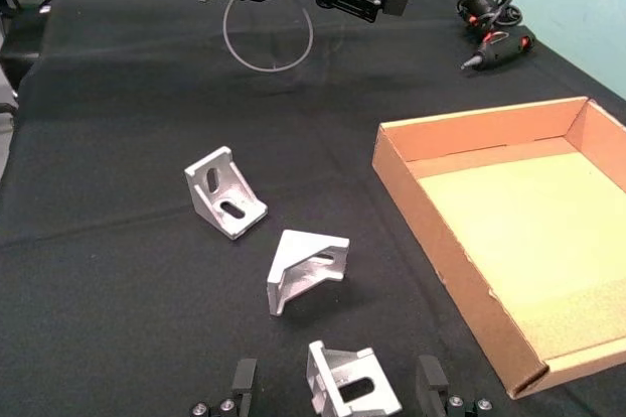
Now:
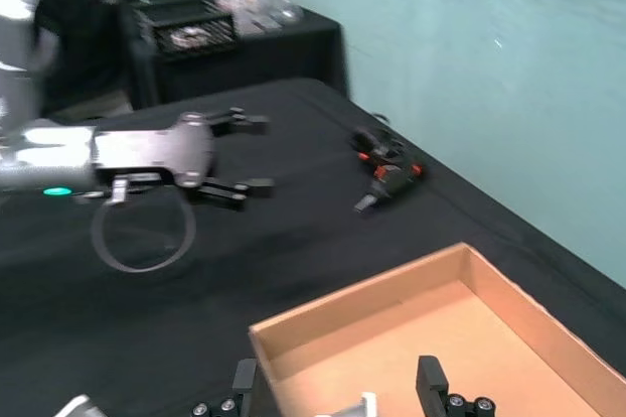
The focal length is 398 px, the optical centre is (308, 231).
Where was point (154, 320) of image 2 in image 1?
[266, 123]
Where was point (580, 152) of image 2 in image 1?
out of view
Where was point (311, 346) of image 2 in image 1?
[422, 164]
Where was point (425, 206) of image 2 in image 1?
[528, 78]
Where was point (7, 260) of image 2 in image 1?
[113, 57]
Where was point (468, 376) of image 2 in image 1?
[571, 209]
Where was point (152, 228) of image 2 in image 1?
[254, 52]
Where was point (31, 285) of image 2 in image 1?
[141, 80]
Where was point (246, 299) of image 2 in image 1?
[354, 121]
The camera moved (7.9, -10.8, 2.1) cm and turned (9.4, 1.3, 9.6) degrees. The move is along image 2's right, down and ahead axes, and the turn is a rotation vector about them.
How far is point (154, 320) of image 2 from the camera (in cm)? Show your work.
Same point in image 1: (266, 123)
Lens distortion: small
Without the rotation = (266, 123) rotated by (-9.4, -1.3, -9.6) degrees = (247, 199)
Disparity in y = 199 − 320 = -121 px
Pixels from centre = 199 − 231 = -32 px
Depth = (focal length × move down − pixels from centre × move ahead) / disparity = (398 × (-10.8) − (-32) × 2.1) / (-121) = (-4298.4 − (-67.2)) / (-121) = -4231.2 / (-121) = 35.0 cm
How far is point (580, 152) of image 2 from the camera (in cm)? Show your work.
Same point in image 1: out of view, so can't triangulate
Depth by eye ≈ 61.4 cm
